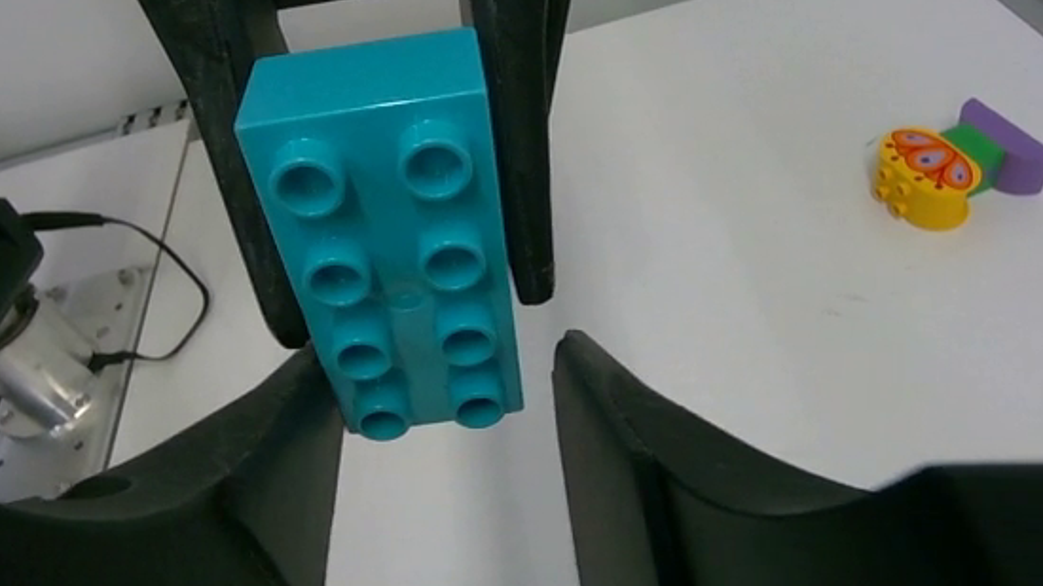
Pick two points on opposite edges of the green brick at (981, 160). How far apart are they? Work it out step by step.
Actual size ≈ 3.7 cm
Endpoints: (964, 126), (992, 181)
Size in the image = √((992 − 964)² + (181 − 126)²) = 62 px
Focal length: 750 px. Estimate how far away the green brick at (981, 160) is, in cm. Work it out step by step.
Depth = focal length × actual size / size in the image = 750 × 3.7 / 62 = 44.8 cm
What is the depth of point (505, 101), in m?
0.109
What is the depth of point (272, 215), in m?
0.097
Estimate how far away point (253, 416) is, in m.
0.099
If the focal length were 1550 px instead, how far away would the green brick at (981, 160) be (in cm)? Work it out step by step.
Depth = focal length × actual size / size in the image = 1550 × 3.7 / 62 = 92.5 cm
